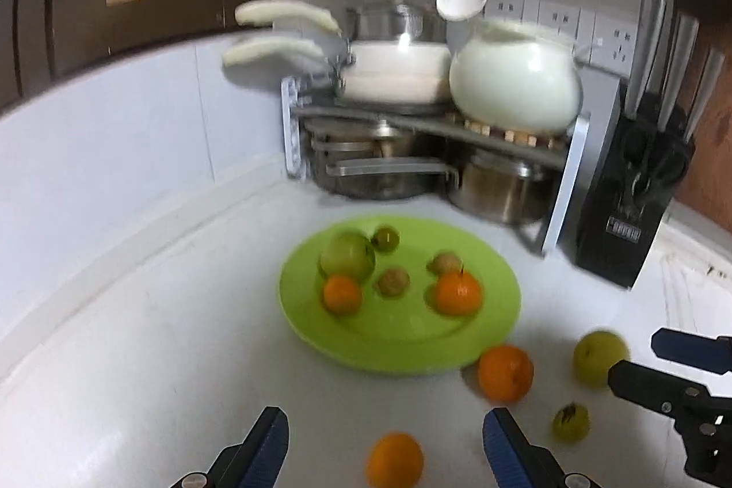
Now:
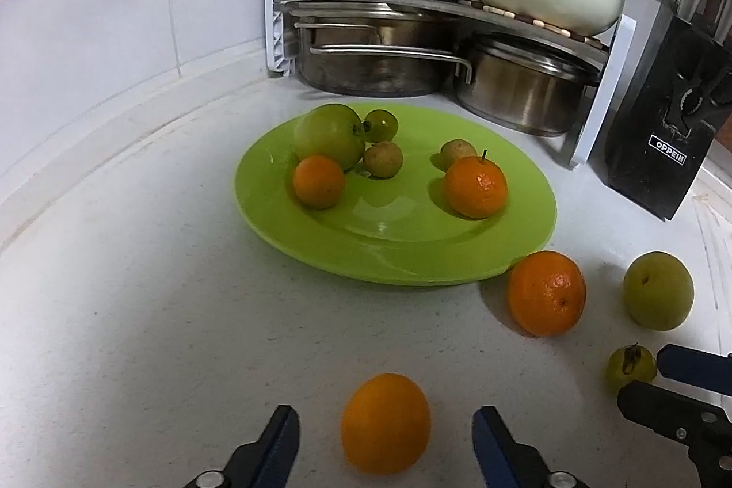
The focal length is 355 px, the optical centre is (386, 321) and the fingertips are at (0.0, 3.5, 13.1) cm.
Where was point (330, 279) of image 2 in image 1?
[354, 373]
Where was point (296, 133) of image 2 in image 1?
[323, 255]
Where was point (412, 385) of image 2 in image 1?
[412, 440]
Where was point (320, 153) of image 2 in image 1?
[342, 273]
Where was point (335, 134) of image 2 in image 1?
[352, 257]
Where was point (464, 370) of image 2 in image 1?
[449, 432]
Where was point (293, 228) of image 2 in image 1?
[324, 331]
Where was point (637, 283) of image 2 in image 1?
[581, 356]
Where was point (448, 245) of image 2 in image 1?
[437, 341]
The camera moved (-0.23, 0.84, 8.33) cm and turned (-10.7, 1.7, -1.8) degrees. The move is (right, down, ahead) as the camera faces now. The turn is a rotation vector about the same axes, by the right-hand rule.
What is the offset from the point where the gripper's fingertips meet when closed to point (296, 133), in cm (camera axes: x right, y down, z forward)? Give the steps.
Match in image 1: (323, 255)
Lens distortion: too large to triangulate
Depth by eye ≈ 20.7 cm
Right of the camera ≈ -5.9 cm
Down from the camera ≈ -12.5 cm
Offset = (right, down, depth) - fingertips = (-5.9, -12.5, 20.7) - (0.0, 3.5, 13.1) = (-5.9, -16.0, 7.6) cm
Between the fingers? no
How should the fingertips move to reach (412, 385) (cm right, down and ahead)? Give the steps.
Match in image 1: (412, 440)
Lens distortion: too large to triangulate
Depth by eye ≈ 13.0 cm
Right of the camera = (x - centre x) × depth / focal length = (412 - 386) × 13.0 / 355 = 1.0 cm
Down from the camera = (y - centre y) × depth / focal length = (385 - 321) × 13.0 / 355 = 2.3 cm
Offset = (right, down, depth) - fingertips = (1.0, 2.3, 13.0) - (0.0, 3.5, 13.1) = (1.0, -1.2, -0.1) cm
Between the fingers? maybe
